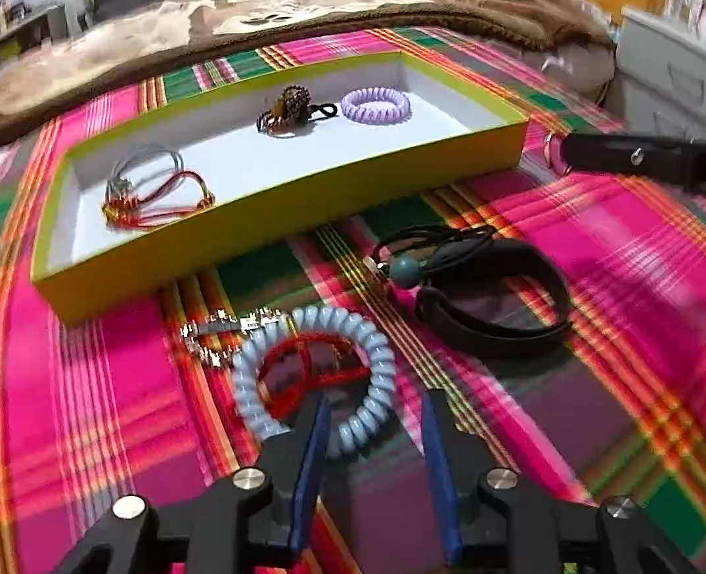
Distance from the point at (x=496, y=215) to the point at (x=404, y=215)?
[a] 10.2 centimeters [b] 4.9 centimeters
[b]
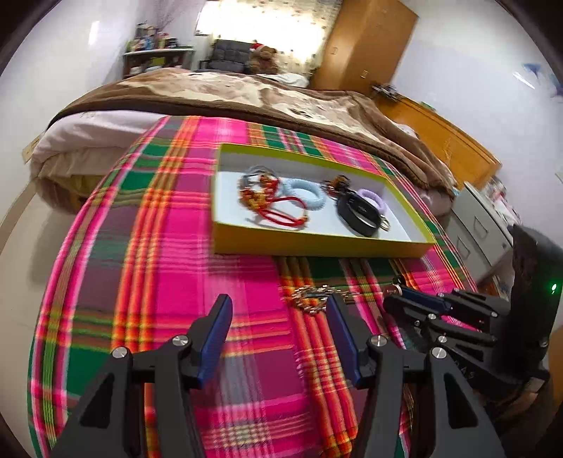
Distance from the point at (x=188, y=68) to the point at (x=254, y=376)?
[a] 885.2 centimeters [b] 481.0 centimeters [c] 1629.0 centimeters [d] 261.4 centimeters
[d]
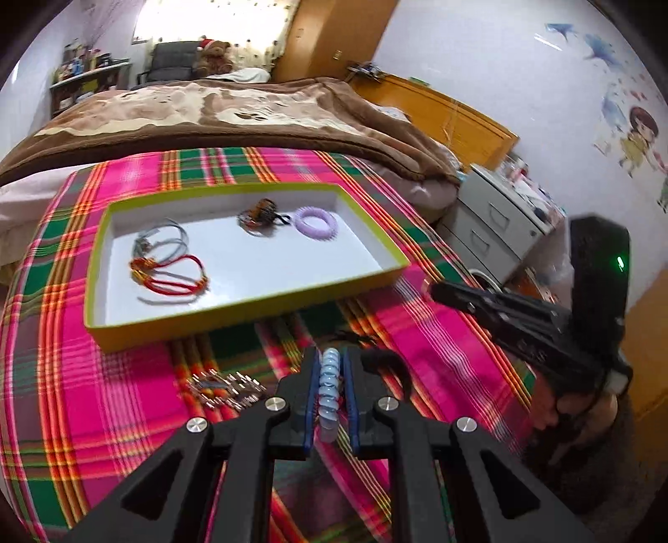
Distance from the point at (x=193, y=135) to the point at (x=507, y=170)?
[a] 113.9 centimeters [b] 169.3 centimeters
[a]
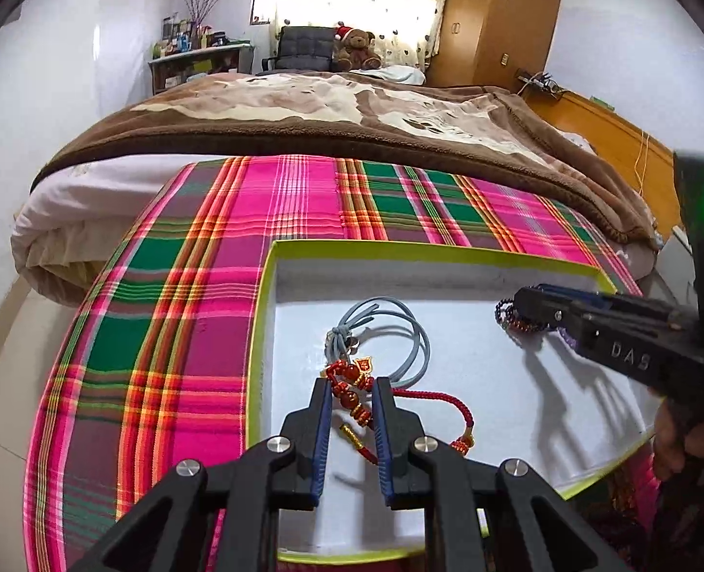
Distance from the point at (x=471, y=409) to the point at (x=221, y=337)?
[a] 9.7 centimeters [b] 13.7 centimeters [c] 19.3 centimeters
[b]
